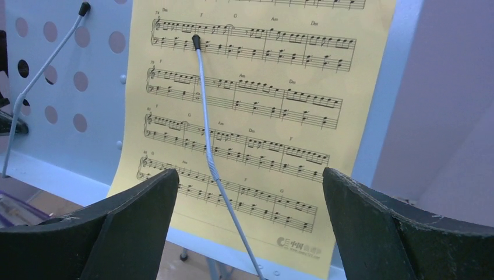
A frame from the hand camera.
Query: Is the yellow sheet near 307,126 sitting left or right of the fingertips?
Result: right
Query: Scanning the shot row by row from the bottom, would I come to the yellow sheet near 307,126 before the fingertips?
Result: no
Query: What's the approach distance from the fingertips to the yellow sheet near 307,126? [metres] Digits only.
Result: 0.068
